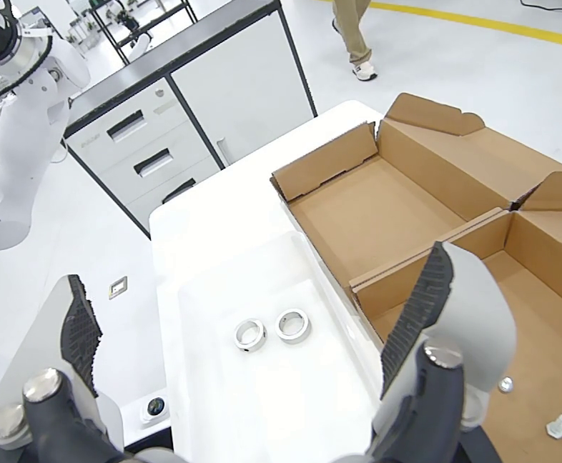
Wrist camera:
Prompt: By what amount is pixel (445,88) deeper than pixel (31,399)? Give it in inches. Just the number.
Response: 74.9

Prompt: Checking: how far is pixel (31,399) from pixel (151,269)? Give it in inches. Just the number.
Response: 72.6

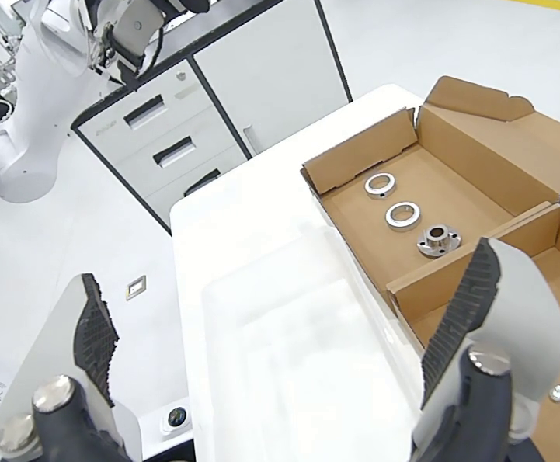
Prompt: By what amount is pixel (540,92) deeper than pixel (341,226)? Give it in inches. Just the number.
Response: 40.7

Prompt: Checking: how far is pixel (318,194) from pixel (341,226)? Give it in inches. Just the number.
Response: 3.9

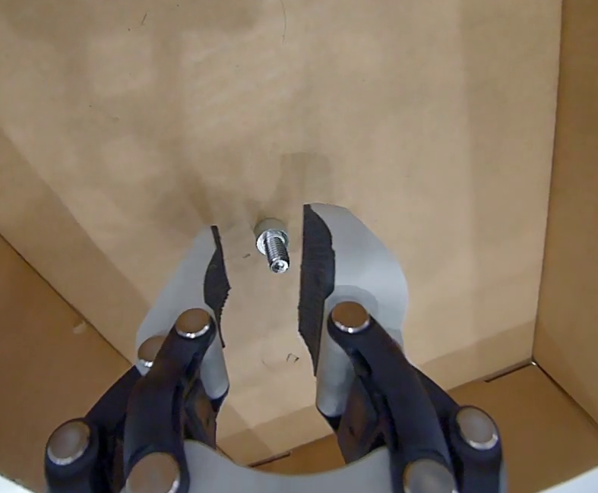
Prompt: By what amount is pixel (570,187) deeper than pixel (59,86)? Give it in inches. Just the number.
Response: 1.8

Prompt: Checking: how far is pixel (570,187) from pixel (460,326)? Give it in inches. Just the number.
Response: 3.6

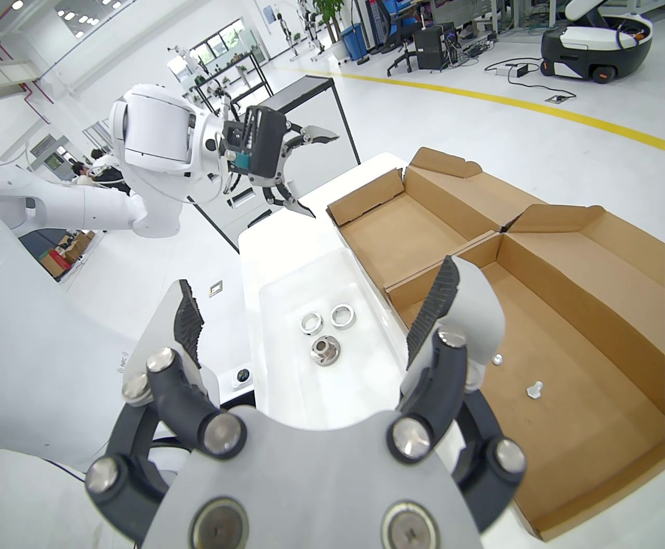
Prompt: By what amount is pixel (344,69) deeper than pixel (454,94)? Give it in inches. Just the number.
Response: 82.1

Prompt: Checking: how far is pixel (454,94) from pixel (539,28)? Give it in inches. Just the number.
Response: 62.7

